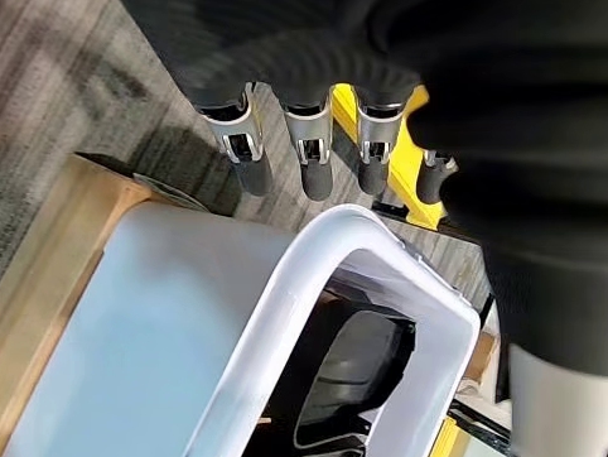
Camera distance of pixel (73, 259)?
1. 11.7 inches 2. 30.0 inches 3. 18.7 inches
3. 18.7 inches
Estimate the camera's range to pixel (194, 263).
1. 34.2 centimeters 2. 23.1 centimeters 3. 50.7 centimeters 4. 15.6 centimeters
1. 34.2 centimeters
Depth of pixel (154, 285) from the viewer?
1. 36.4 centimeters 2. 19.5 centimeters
1. 36.4 centimeters
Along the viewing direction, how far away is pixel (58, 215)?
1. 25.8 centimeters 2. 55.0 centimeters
2. 55.0 centimeters
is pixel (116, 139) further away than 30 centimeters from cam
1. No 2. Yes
2. Yes
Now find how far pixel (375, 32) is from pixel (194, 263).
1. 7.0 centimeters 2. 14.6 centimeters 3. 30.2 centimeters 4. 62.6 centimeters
3. 30.2 centimeters
